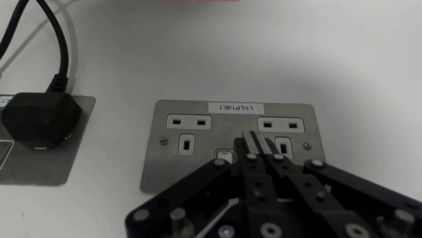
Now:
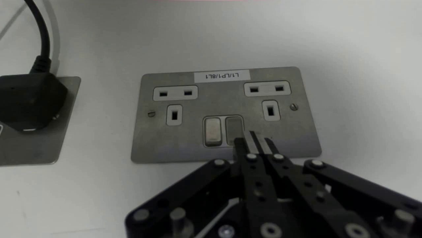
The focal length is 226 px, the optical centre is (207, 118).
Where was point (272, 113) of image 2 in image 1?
[285, 151]
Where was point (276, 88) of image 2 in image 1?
[290, 125]
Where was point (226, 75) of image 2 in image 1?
[240, 107]
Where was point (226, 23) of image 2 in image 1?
[243, 54]
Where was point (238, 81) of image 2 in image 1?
[252, 115]
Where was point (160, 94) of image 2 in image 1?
[173, 121]
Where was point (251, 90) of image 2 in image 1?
[264, 124]
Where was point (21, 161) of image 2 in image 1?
[29, 180]
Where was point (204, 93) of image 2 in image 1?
[217, 124]
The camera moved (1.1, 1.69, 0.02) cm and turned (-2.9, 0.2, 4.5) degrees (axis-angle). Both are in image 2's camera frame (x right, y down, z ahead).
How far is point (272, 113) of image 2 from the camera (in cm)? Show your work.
Match in image 1: (285, 151)
Lens distortion: small
Without the rotation = (285, 151) rotated by (2.9, -0.2, -4.5) degrees = (286, 133)
Disparity in y = 133 - 113 = 20 px
Pixels from centre = 133 - 118 = 15 px
Depth = (focal length · move down - pixels from centre · move ahead) / disparity = (226 · 1.69 - 15 · 0.02) / 20 = (381.94 - 0.3) / 20 = 381.64 / 20 = 19.1 cm
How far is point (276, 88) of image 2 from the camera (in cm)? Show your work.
Match in image 1: (290, 125)
Lens distortion: small
Without the rotation = (290, 125) rotated by (2.9, -0.2, -4.5) degrees = (289, 107)
Disparity in y = 107 - 88 = 19 px
Pixels from centre = 107 - 118 = -11 px
Depth = (focal length · move down - pixels from centre · move ahead) / disparity = (226 · 1.69 - (-11) · 0.02) / 19 = (381.94 - (-0.22)) / 19 = 382.16 / 19 = 20.1 cm
